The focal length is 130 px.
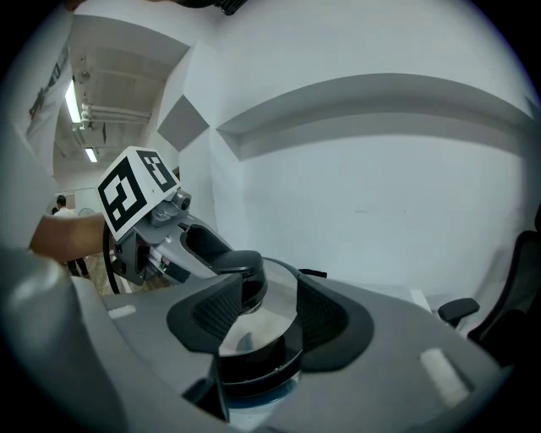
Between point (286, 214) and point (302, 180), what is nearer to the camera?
point (302, 180)

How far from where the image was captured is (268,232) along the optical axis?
660mm

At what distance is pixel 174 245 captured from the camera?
106 millimetres

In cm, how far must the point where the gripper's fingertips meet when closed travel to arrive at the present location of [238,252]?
8.1

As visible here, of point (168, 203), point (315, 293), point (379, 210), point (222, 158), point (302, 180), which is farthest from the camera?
point (222, 158)

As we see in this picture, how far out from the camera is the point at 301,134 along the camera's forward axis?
49.8 cm

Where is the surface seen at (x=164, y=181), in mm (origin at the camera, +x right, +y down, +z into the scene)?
(-112, -35, 111)

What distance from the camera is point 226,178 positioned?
24.23 inches

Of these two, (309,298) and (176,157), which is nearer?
(309,298)

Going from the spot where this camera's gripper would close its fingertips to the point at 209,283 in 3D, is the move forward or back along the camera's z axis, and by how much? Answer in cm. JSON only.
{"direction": "back", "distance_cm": 3.4}

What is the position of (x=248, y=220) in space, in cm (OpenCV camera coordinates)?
(-12.3, 3.5, 72.0)

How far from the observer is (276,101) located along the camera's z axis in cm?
38.8

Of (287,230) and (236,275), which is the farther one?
(287,230)

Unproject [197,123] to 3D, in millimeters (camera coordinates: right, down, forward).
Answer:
(-358, -446, 506)

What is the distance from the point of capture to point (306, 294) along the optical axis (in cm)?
8.1

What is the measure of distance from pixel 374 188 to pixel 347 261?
31.5 centimetres

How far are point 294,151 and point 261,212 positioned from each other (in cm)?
33.7

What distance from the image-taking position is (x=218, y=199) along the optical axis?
1.892 ft

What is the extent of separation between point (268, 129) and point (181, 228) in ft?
2.053

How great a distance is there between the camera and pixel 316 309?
0.070m

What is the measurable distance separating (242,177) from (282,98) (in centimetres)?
43.8

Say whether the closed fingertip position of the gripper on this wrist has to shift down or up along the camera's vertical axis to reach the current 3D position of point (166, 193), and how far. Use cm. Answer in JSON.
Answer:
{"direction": "up", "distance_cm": 7.4}

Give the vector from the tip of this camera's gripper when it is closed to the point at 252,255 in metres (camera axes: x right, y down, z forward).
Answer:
(-0.017, 0.003, 0.061)

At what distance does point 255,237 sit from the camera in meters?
0.709

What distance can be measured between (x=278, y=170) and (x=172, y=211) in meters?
0.524

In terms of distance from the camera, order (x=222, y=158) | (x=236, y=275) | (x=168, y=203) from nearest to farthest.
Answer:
(x=236, y=275)
(x=168, y=203)
(x=222, y=158)

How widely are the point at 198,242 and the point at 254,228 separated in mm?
536
